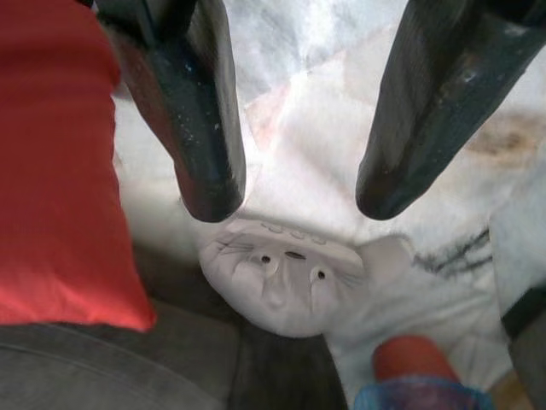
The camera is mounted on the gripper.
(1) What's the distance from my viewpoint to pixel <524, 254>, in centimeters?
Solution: approx. 79.4 cm
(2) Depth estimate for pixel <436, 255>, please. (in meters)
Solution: approx. 0.800 m
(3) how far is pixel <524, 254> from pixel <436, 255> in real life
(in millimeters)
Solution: approx. 208 mm
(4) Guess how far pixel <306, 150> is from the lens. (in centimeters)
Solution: approx. 69.8 cm
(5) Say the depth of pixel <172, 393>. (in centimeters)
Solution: approx. 46.8 cm
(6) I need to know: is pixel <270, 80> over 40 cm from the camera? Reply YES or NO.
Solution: YES
